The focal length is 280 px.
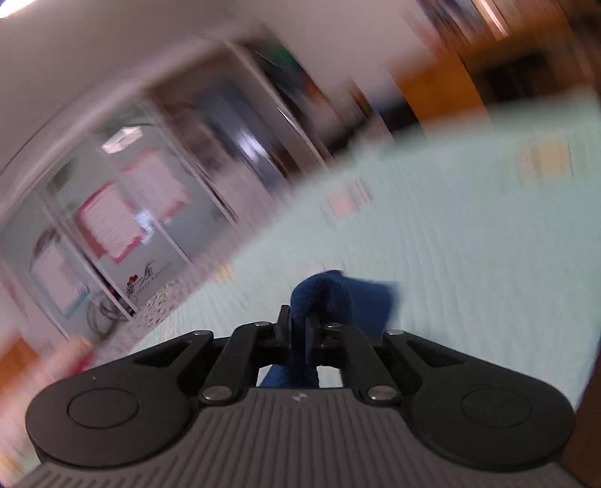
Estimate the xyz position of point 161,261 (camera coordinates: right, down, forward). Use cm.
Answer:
(-128.0, 13.7, 232.2)

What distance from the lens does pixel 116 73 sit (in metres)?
1.885

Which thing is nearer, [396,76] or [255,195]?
[396,76]

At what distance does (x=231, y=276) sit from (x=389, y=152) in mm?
559

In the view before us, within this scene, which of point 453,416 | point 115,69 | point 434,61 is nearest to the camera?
point 453,416

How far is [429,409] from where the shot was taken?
0.050m

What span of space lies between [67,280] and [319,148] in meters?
2.813

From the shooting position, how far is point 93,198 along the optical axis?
78.91 inches

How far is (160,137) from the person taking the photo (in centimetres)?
223.5

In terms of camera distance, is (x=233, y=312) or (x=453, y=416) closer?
(x=453, y=416)

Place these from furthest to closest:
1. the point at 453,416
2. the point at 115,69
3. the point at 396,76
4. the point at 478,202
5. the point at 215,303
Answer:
the point at 115,69
the point at 396,76
the point at 215,303
the point at 478,202
the point at 453,416

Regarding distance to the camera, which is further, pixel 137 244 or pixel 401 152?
pixel 137 244

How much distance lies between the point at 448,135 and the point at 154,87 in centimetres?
277.1

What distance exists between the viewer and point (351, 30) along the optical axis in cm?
160.7

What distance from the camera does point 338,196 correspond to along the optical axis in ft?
2.334

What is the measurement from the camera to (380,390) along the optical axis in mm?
59

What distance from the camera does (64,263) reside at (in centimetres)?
191.1

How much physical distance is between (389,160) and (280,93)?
95.42 inches

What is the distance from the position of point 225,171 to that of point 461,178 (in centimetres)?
239.8

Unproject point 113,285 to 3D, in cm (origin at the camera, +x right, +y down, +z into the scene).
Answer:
(-173.7, 35.6, 213.5)

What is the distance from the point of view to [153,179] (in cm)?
224.6

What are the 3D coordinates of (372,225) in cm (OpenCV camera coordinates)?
(11.6, -3.6, 45.7)

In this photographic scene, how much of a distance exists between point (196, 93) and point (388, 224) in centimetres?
290.6
